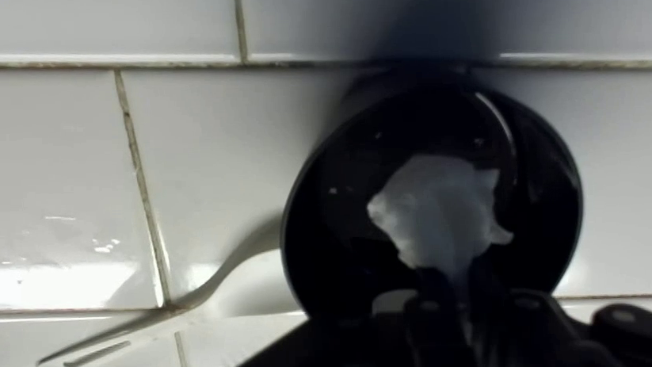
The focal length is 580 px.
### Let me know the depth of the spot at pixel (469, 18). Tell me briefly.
Looking through the camera, the spot at pixel (469, 18) is about 17.9 centimeters away.

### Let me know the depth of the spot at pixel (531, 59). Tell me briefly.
The distance from the camera to the spot at pixel (531, 59) is 18.6 centimeters.

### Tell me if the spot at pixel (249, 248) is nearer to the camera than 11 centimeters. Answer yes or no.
no

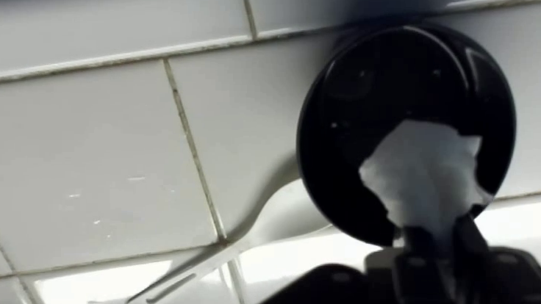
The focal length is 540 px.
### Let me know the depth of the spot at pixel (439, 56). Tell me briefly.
Looking through the camera, the spot at pixel (439, 56) is about 23.2 centimeters away.

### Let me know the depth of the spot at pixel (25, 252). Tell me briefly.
The distance from the camera to the spot at pixel (25, 252) is 29.9 centimeters.

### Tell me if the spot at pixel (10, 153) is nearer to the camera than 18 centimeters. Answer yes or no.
no

